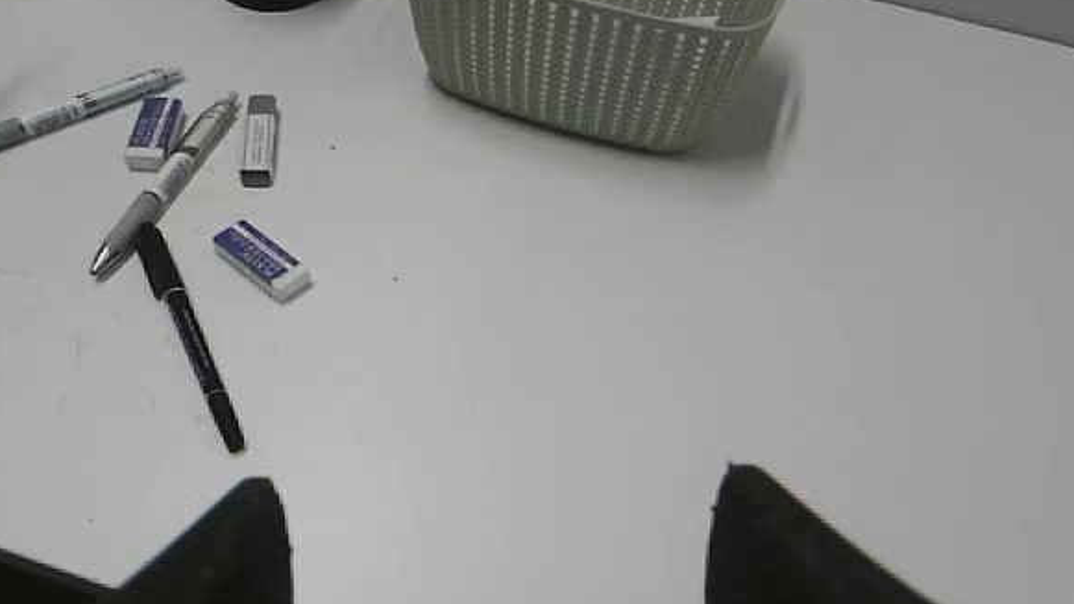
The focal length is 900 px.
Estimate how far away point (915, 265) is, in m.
0.47
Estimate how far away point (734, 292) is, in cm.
45.0
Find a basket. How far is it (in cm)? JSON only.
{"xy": [594, 37], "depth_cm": 45.6}
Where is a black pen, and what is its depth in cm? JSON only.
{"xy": [193, 351], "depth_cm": 39.5}
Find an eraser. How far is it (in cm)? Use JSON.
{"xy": [261, 257], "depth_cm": 42.7}
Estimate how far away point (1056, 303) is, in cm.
46.2
